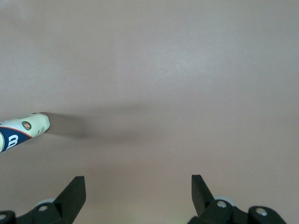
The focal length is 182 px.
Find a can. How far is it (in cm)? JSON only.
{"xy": [23, 131], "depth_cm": 48.7}
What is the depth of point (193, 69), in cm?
57.9
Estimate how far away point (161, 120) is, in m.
0.610
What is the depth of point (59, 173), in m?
0.652
